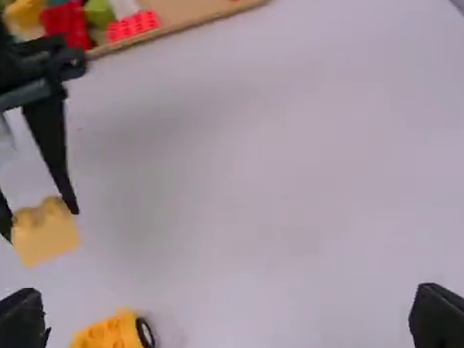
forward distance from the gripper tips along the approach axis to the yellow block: 0.102 m
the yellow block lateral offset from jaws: left 0.099 m
